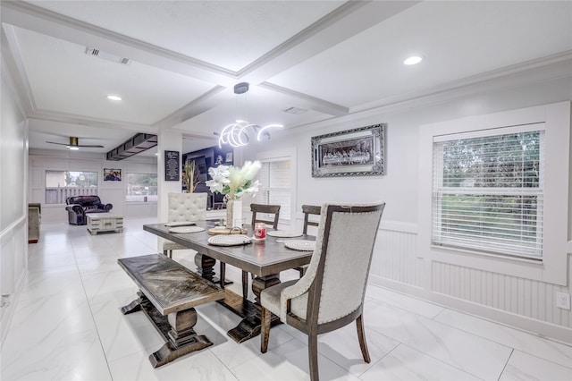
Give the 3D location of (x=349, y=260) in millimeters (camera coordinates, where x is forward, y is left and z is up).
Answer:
(1697, -399, -438)

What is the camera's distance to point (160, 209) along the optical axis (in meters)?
4.79

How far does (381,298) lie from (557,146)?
2170 millimetres

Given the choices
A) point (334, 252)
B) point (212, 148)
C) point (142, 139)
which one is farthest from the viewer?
point (212, 148)

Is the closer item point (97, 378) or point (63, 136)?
point (97, 378)

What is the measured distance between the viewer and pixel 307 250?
202 centimetres

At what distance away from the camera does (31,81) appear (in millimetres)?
2838

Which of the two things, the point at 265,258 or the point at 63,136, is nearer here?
the point at 265,258

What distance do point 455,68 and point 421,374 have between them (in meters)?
2.48

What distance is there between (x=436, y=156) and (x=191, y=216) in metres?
3.28

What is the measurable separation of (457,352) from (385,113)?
2.61 m

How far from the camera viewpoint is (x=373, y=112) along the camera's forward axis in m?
3.54

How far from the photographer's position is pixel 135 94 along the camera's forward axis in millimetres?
3221

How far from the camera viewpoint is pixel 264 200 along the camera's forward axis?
5441mm

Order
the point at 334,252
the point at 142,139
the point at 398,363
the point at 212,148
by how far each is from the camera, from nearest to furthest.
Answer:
the point at 334,252 → the point at 398,363 → the point at 142,139 → the point at 212,148

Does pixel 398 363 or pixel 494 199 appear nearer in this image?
pixel 398 363

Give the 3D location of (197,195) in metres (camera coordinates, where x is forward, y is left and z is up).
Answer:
(4.03, 1.32, -0.07)

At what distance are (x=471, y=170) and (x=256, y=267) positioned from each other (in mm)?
2482

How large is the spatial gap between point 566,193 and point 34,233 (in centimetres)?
867

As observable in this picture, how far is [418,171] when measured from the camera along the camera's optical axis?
124 inches

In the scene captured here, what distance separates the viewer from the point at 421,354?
204 centimetres

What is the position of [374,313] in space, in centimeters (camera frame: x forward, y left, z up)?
(274, -89, -124)

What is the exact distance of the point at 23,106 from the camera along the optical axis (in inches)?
137
